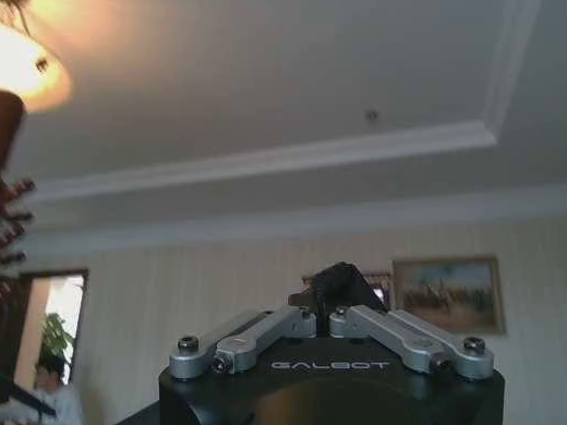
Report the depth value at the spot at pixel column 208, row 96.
2.39 m from the camera.
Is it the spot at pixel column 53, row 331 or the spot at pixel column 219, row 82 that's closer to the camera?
Pretty sure it's the spot at pixel column 219, row 82.
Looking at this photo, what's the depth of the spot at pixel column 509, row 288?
Somewhere near 3.24 m.
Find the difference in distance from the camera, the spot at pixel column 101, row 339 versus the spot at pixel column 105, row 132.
Depth difference is 1.42 m.
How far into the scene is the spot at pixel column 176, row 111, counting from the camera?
It's about 2.55 m away.
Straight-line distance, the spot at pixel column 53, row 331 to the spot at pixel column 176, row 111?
Roughly 3.28 m.
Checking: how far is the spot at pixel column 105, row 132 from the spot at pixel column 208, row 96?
It comes to 0.86 m.
